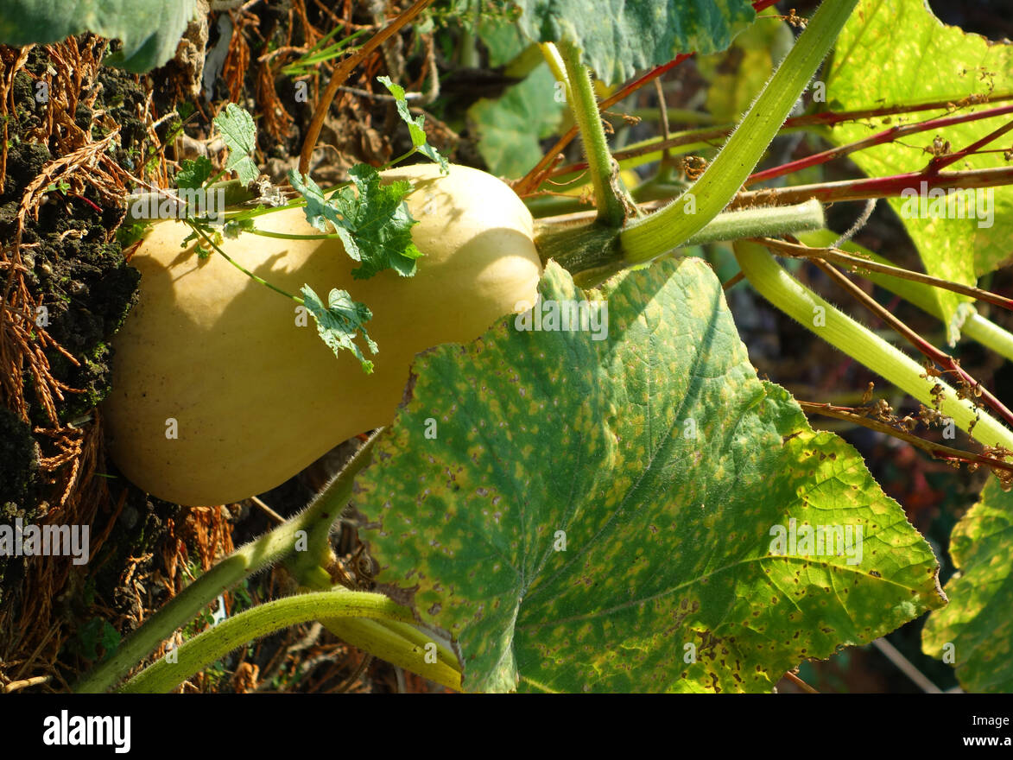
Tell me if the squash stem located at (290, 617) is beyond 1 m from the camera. nope
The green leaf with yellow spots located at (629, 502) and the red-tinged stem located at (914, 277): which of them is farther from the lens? red-tinged stem
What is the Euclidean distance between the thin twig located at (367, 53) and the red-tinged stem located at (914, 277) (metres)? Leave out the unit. 0.272
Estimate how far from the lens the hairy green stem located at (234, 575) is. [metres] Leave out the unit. 0.629
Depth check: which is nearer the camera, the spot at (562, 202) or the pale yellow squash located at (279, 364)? pale yellow squash located at (279, 364)
